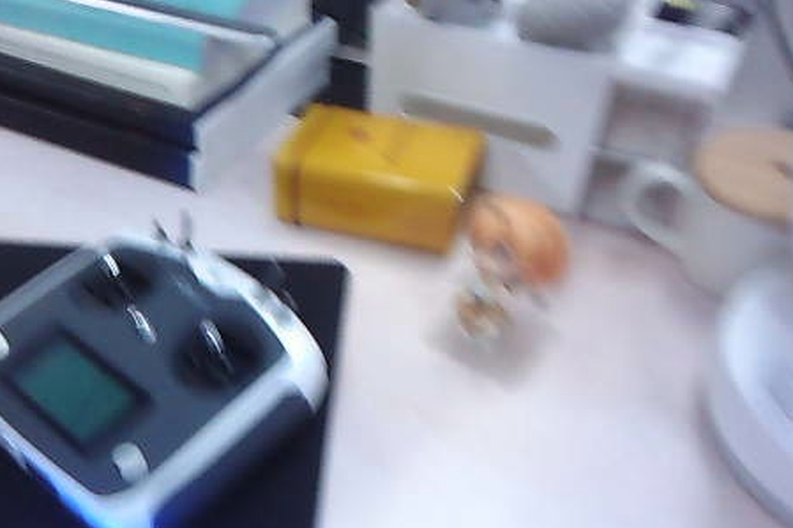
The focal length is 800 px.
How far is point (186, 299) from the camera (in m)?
0.444
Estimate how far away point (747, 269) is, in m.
0.496
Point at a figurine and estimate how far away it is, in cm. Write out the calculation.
Position in the image: (520, 242)
Edge pixels: (505, 327), (524, 199)
Size in pixels = √((524 - 505)² + (327 - 199)²) = 129 px
True size ≈ 7.6 cm
Depth = focal length · true size / size in pixels = 800 · 7.6 / 129 = 47.1 cm
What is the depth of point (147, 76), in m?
0.623
